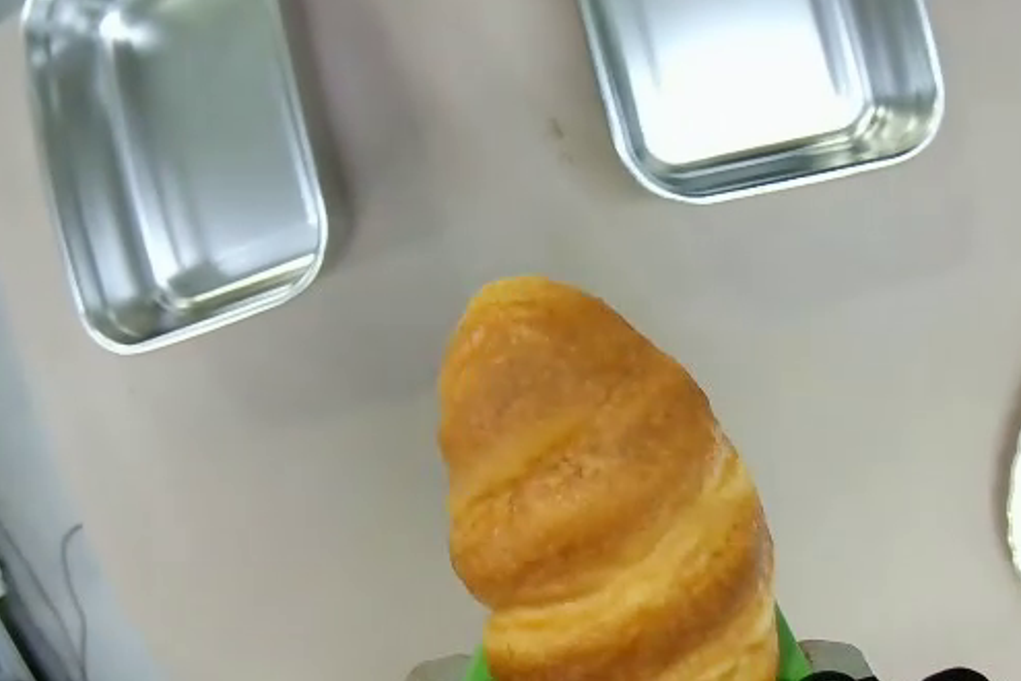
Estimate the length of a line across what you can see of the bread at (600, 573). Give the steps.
Real size ≈ 4.6 cm
Edges: (469, 588), (771, 555)
Apparent size = √((771 - 469)² + (588 - 555)²) = 304 px
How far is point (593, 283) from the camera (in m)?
0.324
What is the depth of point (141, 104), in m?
0.296
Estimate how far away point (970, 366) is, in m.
0.332
